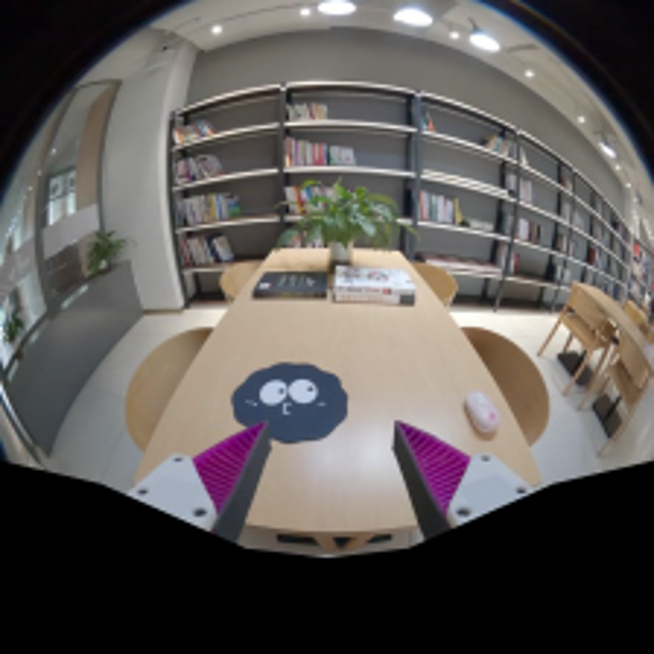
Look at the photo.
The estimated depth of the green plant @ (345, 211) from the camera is 0.86 m.
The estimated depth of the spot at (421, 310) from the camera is 0.77 m.
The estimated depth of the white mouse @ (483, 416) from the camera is 0.37 m.
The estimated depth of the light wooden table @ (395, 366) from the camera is 0.55 m.
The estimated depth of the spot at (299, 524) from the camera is 0.26 m.
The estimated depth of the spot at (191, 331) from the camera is 0.71 m.
